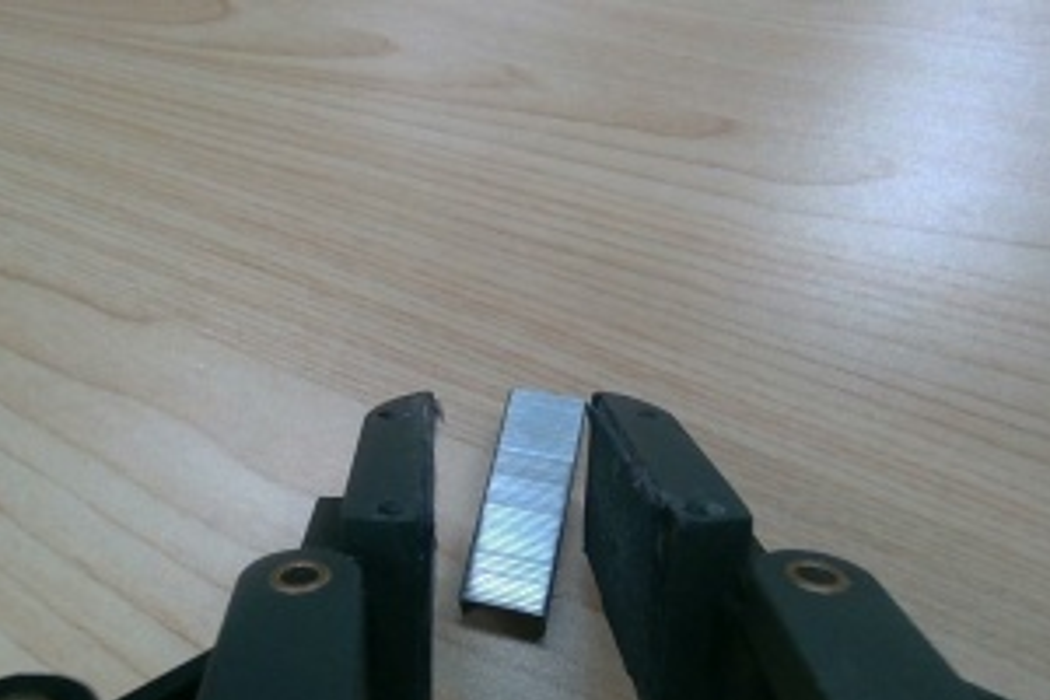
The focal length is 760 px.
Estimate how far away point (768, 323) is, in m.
0.137
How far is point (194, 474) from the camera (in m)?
0.130
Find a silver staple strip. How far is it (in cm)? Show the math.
Position in the image: (523, 509)
Edges: (483, 502), (562, 517)
Apparent size = √((562 - 483)² + (517 - 502)²) = 80 px
True size ≈ 1.2 cm
Depth = focal length · true size / apparent size = 760 · 1.2 / 80 = 11.4 cm
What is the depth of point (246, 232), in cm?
16.0
